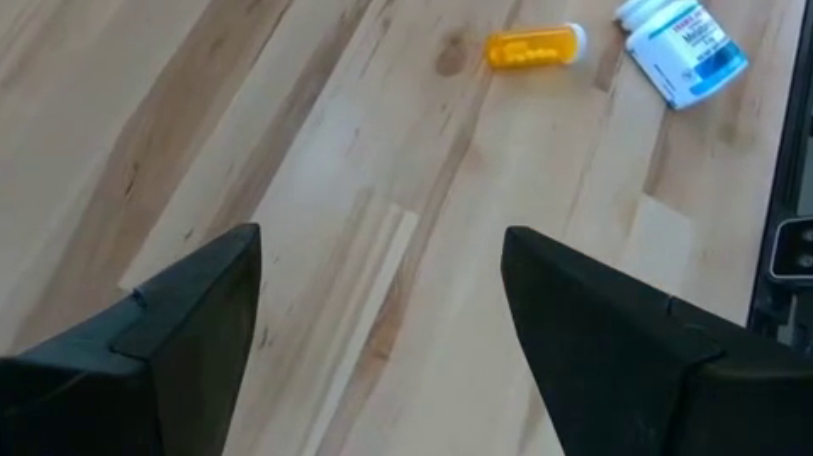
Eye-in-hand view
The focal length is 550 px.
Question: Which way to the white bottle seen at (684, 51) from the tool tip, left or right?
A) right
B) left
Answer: A)

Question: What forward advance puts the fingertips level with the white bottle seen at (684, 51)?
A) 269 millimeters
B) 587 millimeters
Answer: A)

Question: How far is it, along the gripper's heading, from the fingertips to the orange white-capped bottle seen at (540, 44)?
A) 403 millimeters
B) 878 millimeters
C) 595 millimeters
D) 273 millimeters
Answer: D)

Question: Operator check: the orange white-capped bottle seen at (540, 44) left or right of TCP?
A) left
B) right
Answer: B)

